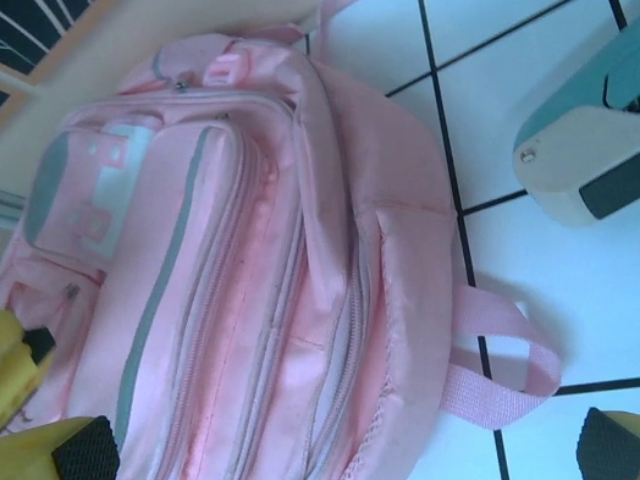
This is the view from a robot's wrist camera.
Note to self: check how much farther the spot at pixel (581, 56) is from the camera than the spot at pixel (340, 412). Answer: 4.1 cm
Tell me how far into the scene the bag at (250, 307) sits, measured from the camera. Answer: 24.4 cm
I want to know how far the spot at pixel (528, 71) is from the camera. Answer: 26.5 cm
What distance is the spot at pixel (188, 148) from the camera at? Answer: 30.9 cm
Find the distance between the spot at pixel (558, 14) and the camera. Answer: 26.2 cm
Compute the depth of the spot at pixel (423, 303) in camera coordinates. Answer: 21.6 cm
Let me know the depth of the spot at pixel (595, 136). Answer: 19.4 cm
